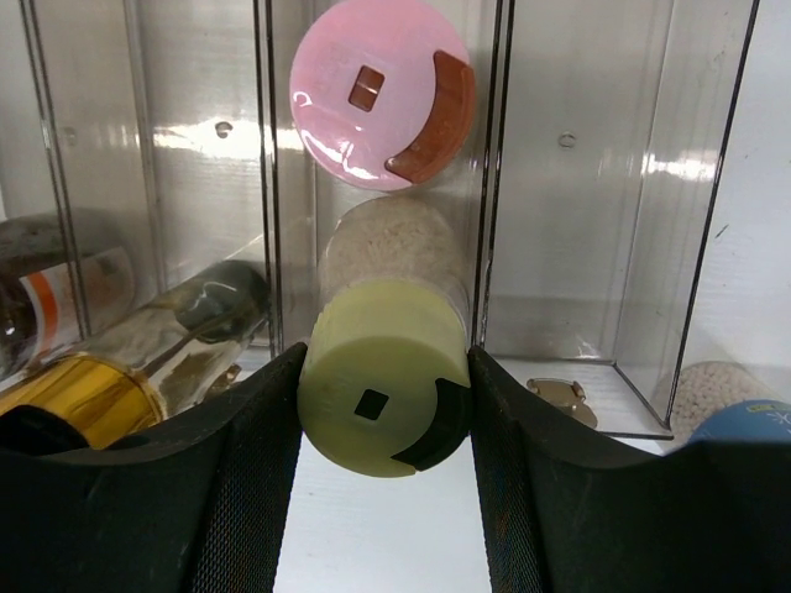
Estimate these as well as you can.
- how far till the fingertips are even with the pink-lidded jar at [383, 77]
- about 34 millimeters
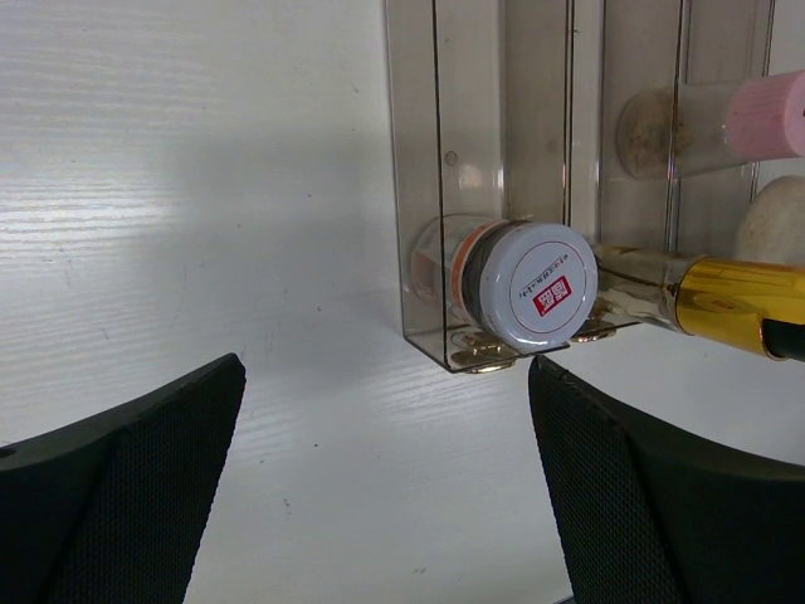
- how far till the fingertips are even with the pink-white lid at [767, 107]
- about 172 millimeters
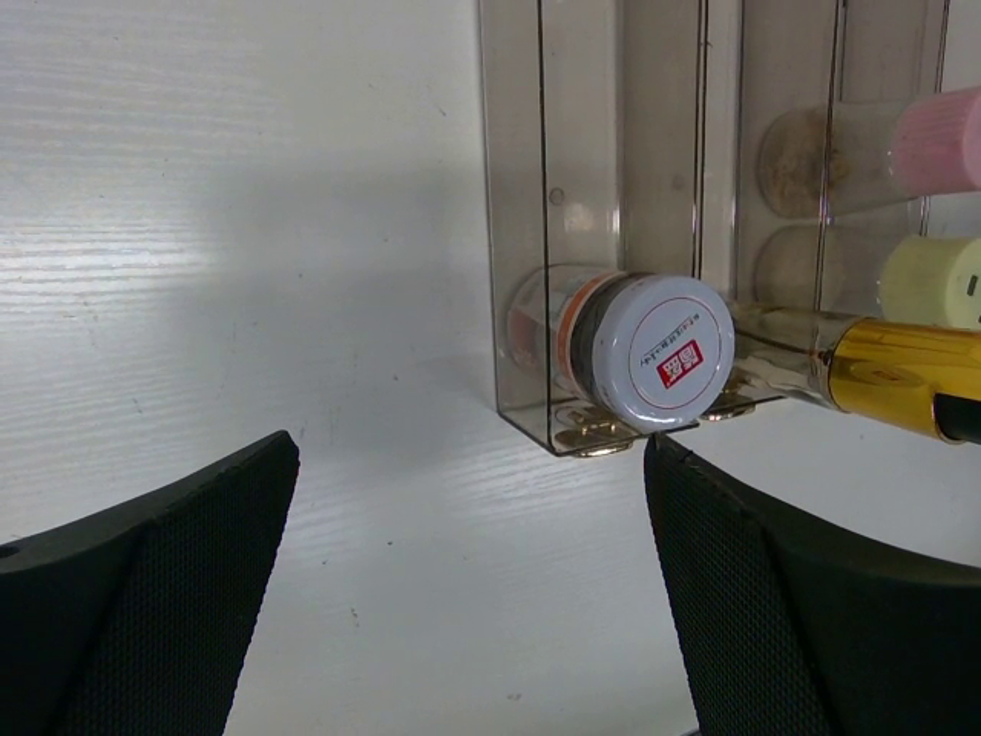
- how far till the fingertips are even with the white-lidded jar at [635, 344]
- about 71 millimeters
